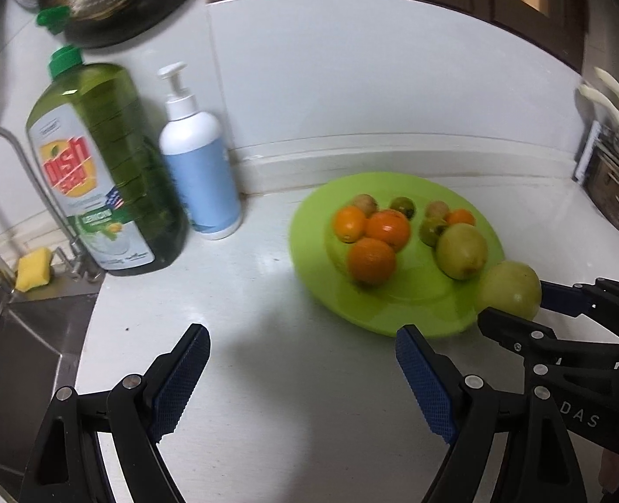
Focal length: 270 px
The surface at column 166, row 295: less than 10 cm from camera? No
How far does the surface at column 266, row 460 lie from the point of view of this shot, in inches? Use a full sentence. In camera coordinates, the surface at column 266, row 460 has a depth of 5.4 in.
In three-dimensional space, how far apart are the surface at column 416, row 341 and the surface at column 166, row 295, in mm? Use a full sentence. Between the surface at column 416, row 341 and the surface at column 166, row 295, the distance is 231 mm.
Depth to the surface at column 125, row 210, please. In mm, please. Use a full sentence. The surface at column 125, row 210 has a depth from the camera of 195 mm.
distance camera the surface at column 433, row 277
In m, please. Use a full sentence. Relative to the camera, the surface at column 433, row 277 sits at a depth of 0.228 m.
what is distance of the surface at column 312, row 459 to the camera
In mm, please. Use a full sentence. The surface at column 312, row 459 has a depth from the camera of 137 mm.
